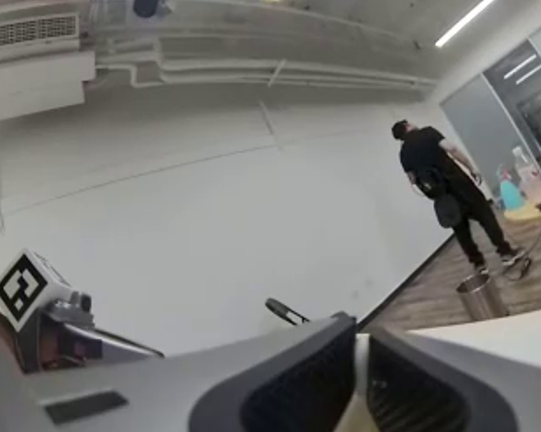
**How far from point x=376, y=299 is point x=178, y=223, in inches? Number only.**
82.0

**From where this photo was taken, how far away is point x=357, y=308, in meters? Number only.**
2.551

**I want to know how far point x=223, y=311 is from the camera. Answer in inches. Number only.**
86.7

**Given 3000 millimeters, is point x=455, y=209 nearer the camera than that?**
yes

